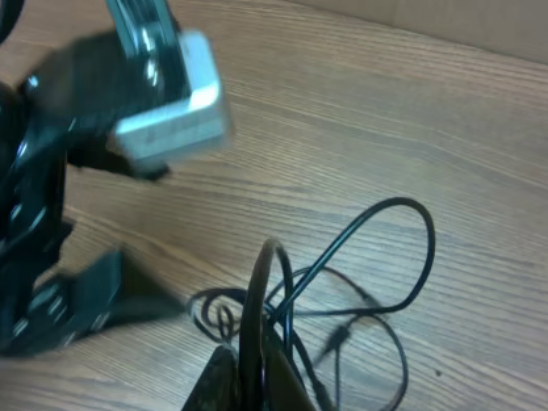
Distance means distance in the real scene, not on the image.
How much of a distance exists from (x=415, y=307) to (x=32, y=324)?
0.397 metres

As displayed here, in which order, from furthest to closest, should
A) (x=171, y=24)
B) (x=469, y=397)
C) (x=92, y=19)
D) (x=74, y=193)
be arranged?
(x=92, y=19) > (x=74, y=193) > (x=469, y=397) > (x=171, y=24)

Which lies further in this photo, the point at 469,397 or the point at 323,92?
the point at 323,92

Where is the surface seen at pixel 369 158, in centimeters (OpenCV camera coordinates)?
(11.7, -5.8, 52.7)

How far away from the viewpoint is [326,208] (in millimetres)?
511

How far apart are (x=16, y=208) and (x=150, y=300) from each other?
6.7 centimetres

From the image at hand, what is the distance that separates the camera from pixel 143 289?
0.590ft

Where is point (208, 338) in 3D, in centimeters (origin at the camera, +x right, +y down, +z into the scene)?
(-7.4, 14.9, 47.5)

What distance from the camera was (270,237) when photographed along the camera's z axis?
0.504 meters

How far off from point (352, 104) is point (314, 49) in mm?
97

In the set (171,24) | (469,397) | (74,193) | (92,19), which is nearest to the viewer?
(171,24)

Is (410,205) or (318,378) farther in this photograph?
(410,205)

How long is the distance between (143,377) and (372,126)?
15.81 inches

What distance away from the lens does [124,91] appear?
162mm

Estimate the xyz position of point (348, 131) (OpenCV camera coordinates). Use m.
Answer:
(0.093, -0.092, 0.539)

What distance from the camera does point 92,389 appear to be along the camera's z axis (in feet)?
1.526

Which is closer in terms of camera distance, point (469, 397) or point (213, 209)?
point (469, 397)

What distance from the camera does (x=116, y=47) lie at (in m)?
0.168

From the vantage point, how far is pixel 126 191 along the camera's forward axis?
53.4 cm

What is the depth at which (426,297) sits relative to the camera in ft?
1.551

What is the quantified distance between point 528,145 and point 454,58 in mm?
145

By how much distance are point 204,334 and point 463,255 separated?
30.4cm

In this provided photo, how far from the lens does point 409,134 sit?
53.2 cm
